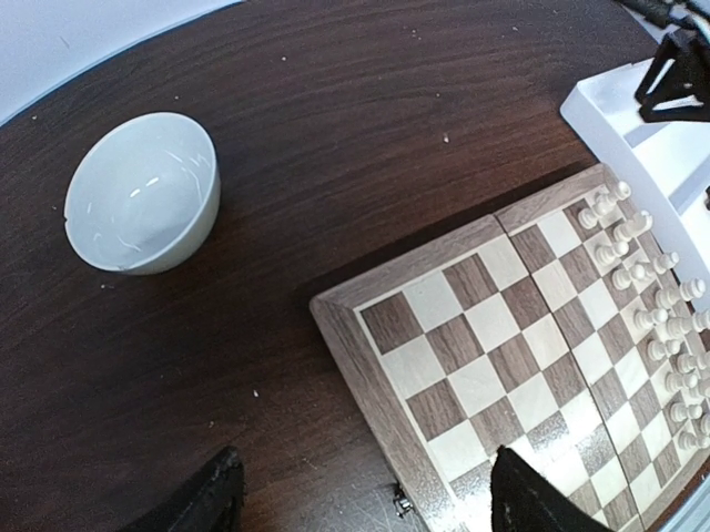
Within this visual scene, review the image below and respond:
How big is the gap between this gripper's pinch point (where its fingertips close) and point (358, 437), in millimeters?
149

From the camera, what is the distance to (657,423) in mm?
217

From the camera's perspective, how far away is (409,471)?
205mm

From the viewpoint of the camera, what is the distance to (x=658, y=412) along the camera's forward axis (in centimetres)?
21.9

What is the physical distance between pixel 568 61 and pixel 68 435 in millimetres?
632

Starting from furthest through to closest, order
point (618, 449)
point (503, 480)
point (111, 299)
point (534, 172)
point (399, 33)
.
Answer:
point (399, 33) → point (534, 172) → point (111, 299) → point (618, 449) → point (503, 480)

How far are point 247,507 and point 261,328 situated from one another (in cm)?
12.6

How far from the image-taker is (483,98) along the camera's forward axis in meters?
0.320

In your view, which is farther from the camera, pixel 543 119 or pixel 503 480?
pixel 543 119

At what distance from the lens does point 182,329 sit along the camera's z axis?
0.244m

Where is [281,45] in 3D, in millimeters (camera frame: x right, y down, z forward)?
(-85, -236, 326)

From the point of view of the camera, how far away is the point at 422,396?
0.716 ft

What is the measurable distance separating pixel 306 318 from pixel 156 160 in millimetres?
164

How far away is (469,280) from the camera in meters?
0.240

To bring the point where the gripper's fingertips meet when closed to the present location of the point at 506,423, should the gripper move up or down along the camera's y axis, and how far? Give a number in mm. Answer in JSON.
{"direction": "down", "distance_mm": 41}

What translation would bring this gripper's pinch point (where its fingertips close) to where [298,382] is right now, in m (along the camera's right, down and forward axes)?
(-0.045, 0.018, 0.147)

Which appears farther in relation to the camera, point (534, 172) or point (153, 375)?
point (534, 172)

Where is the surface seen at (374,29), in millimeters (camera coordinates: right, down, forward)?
(10, -265, 341)

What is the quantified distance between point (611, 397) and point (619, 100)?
33.9 cm

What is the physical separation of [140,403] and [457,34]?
46.4 cm

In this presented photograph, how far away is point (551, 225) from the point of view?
25.6 centimetres

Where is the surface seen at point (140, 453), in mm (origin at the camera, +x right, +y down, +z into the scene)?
(-162, 128, 216)

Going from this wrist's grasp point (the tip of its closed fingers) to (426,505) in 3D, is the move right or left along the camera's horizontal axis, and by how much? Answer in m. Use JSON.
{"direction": "right", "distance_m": 0.037}

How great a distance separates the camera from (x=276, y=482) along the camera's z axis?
0.219 m

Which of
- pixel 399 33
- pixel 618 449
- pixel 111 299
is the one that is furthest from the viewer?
pixel 399 33

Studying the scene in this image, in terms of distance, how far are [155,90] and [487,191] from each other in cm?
33.3
